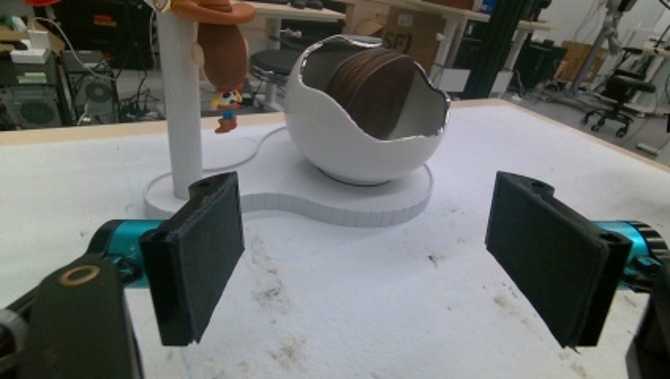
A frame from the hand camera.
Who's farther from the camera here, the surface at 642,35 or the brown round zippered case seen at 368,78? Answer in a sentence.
Comparing how far the surface at 642,35 and the brown round zippered case seen at 368,78 are from the camera, the farther is the surface at 642,35.

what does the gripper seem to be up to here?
probably picking up or placing items on the stand

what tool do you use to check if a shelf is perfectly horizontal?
a spirit level

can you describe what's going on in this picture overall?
a gripper with two black fingers is reaching over a white tabletop toward a white stand. the stand has a post with things hanging from it and a cracked-egg-style bowl holding a round brown case. behind it is a cluttered room with desks, boxes, computers and a rolling chair.

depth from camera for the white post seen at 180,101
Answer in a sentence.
Along the camera's viewing axis, the white post seen at 180,101 is 207 mm out.

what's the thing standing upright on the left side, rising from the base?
it's a smooth white post.

